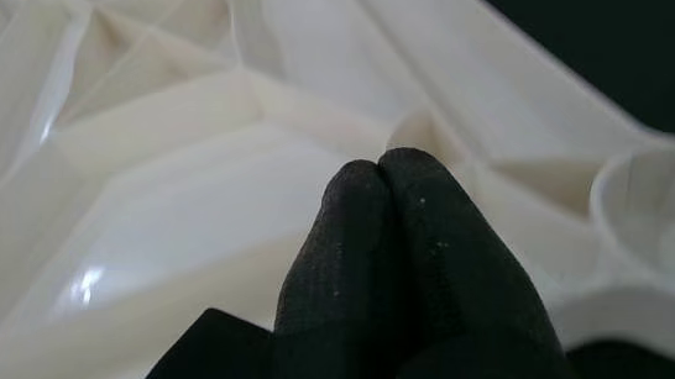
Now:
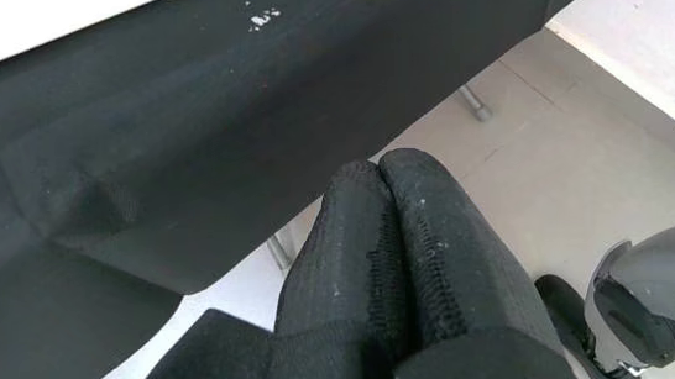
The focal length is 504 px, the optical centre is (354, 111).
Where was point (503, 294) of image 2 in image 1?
on the gripper
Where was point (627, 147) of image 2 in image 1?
out of view
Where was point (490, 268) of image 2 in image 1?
on the gripper
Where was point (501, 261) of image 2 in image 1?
on the gripper
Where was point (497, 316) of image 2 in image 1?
on the gripper
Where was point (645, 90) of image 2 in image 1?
out of view
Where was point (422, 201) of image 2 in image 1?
on the gripper
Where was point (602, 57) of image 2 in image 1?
out of view
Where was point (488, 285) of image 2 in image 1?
on the gripper
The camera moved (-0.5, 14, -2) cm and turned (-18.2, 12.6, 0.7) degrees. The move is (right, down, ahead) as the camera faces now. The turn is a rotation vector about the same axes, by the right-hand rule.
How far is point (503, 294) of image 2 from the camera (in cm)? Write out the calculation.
Match in image 1: it moves with the camera, so can't triangulate
Depth by eye ≈ 6.1 cm
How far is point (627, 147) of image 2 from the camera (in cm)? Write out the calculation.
Match in image 1: out of view, so can't triangulate
Depth by eye ≈ 84.0 cm
